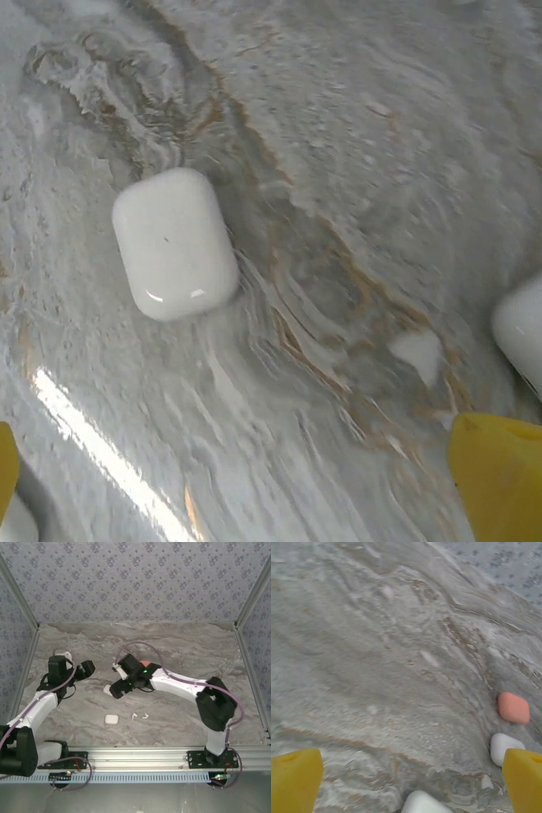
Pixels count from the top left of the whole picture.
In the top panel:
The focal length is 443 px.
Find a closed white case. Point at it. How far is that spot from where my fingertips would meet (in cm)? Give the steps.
Where the fingertips would meet: at (232, 438), depth ≈ 9.4 cm
Closed white case: at (174, 243), depth ≈ 17.3 cm
Forward = object depth - fingertip depth = 17.3 - 9.4 = 7.9 cm
Right of the fingertips ≈ -2.2 cm
Down from the fingertips ≈ -4.6 cm
Total distance = √(forward² + right² + down²) = √(7.9² + (-2.2)² + (-4.6)²) = 9.4 cm
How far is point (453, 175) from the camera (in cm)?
18.0
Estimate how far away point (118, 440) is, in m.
0.187
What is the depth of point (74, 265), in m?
0.199
